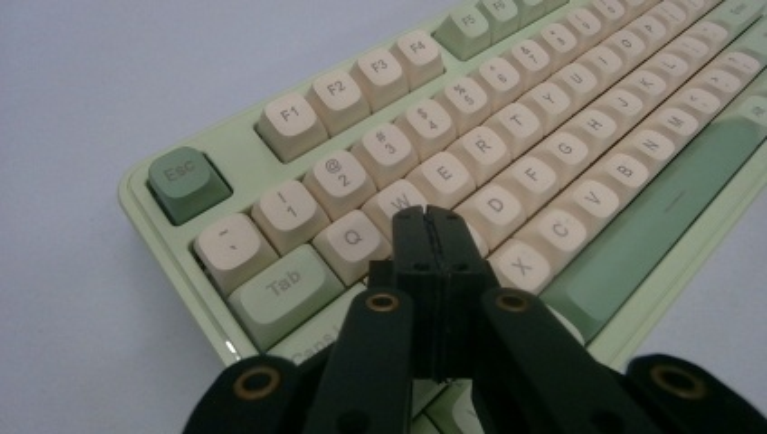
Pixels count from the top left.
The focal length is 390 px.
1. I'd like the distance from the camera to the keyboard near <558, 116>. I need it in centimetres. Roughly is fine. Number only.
15
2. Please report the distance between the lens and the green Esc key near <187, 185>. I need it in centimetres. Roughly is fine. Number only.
11
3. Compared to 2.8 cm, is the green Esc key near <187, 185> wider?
No.
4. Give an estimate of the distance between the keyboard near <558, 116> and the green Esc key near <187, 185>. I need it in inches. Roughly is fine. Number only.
5
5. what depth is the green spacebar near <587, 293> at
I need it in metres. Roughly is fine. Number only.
0.11
